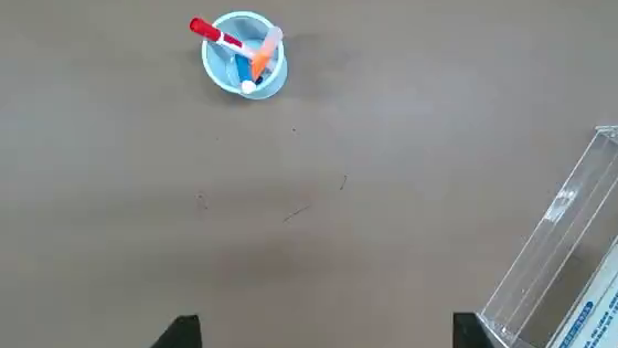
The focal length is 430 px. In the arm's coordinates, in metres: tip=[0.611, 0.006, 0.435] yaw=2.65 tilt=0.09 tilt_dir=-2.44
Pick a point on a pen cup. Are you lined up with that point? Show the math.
Pen cup: at (244, 53)
Going straight down, the gripper lands at: (339, 195)
Offset right in the picture ~ -0.108 m
Offset up in the picture ~ 0.175 m
Picture right, in the arm's axes = (cos(yaw), sin(yaw)) = (cos(2.65), sin(2.65)) = (-0.882, 0.472)
Picture up, in the arm's axes = (-sin(yaw), cos(yaw)) = (-0.472, -0.882)
Move = offset right * picture right + offset up * picture up = -0.108 * (-0.882, 0.472) + 0.175 * (-0.472, -0.882) = (0.013, -0.205) m
Goal = tip + move = (0.611, 0.006) + (0.013, -0.205) = (0.624, -0.199) m
Distance to move = sqrt(0.013**2 + (-0.205)**2) = 0.205 m
Lined up (within 0.02 m)? 0.205 >= 0.02, so no
